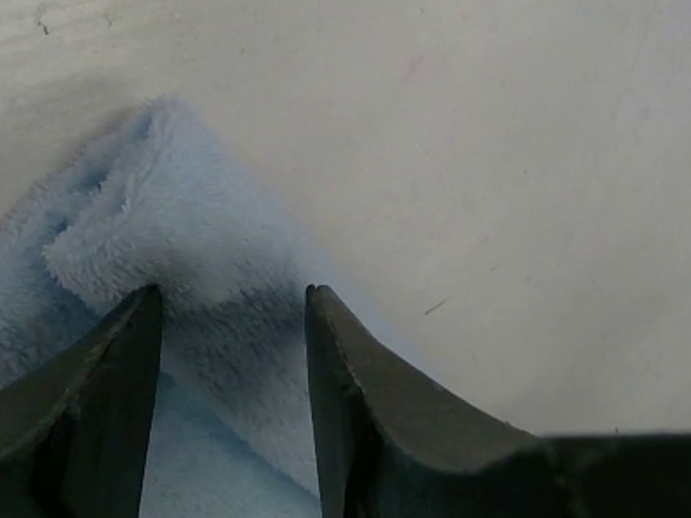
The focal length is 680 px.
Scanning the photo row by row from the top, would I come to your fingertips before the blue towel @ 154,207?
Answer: no
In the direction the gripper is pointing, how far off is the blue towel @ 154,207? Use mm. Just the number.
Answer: 13
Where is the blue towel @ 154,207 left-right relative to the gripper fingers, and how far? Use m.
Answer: 0.017 left
